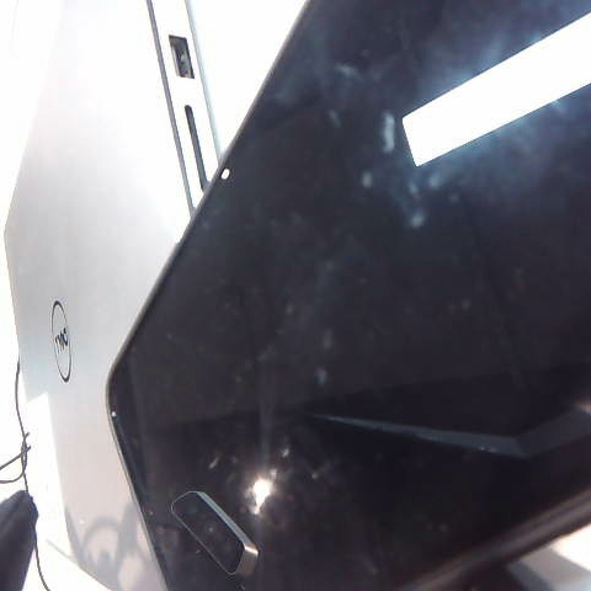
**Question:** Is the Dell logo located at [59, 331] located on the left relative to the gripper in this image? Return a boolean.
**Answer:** True

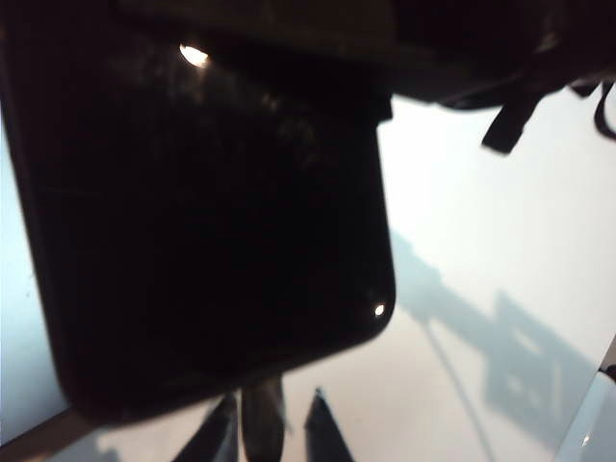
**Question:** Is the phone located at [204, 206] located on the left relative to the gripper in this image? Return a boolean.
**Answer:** True

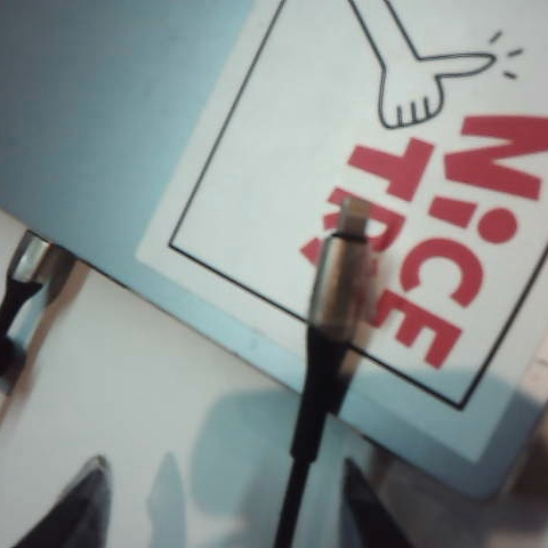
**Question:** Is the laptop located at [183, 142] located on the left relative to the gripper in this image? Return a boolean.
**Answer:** True

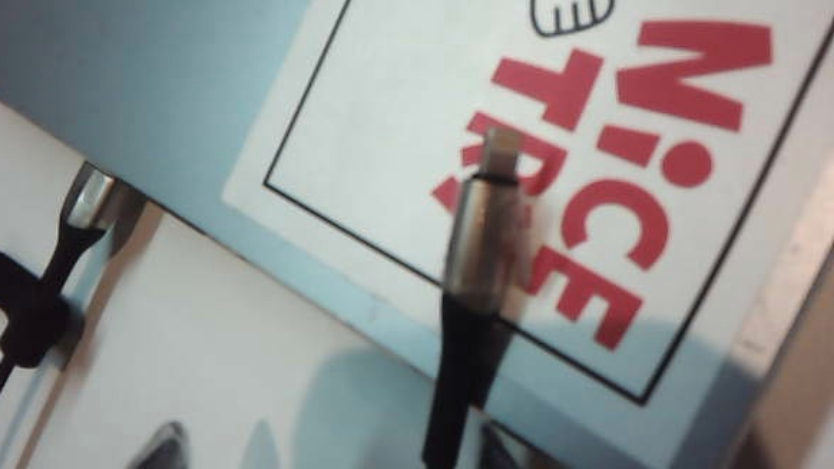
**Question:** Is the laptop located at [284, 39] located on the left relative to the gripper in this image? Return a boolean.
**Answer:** True

